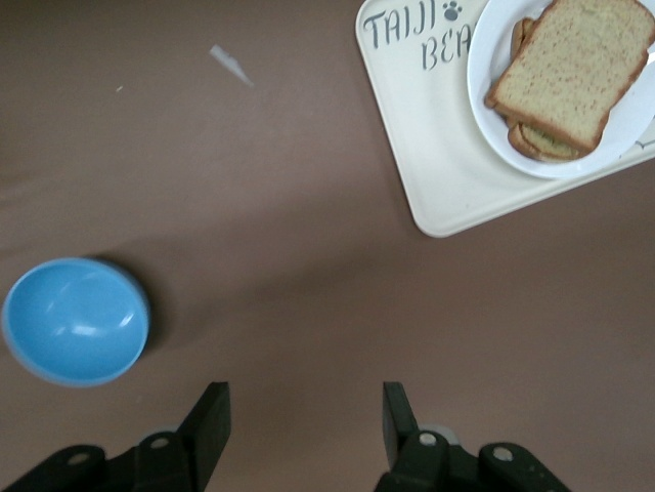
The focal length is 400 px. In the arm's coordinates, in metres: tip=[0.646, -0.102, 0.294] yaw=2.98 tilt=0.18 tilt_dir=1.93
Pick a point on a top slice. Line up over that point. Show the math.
Top slice: pixel (583, 55)
Going straight down, the gripper lands at: (297, 242)
Error right in the image ~ 0.283 m
Error up in the image ~ 0.186 m
Image right, in the arm's axes = (cos(yaw), sin(yaw)) = (cos(2.98), sin(2.98)) = (-0.987, 0.161)
Image up, in the arm's axes = (-sin(yaw), cos(yaw)) = (-0.161, -0.987)
Move = error right * image right + error up * image up = 0.283 * (-0.987, 0.161) + 0.186 * (-0.161, -0.987) = (-0.309, -0.138) m
New position = tip + move = (0.646, -0.102) + (-0.309, -0.138) = (0.337, -0.240) m
Length of the move = sqrt((-0.309)**2 + (-0.138)**2) = 0.338 m
Lined up before the move (within 0.02 m)? 0.338 >= 0.02, so no
